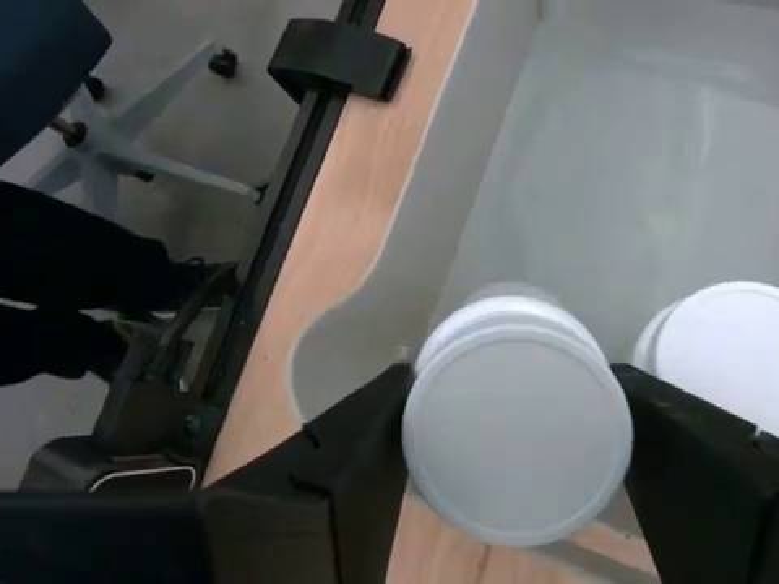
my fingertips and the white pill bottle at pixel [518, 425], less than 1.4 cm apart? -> no
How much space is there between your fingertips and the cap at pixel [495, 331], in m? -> 0.031
